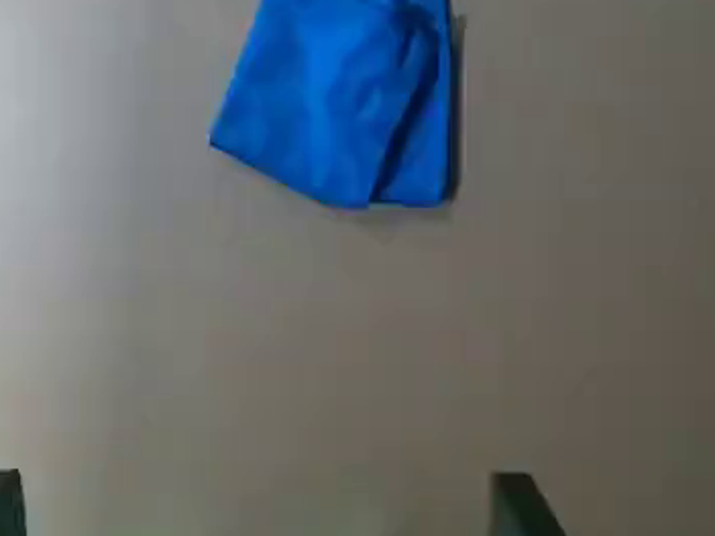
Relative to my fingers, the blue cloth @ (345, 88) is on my right.
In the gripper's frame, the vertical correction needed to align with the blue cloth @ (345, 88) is 8.7cm up.
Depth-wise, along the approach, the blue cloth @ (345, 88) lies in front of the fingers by 37.4cm.
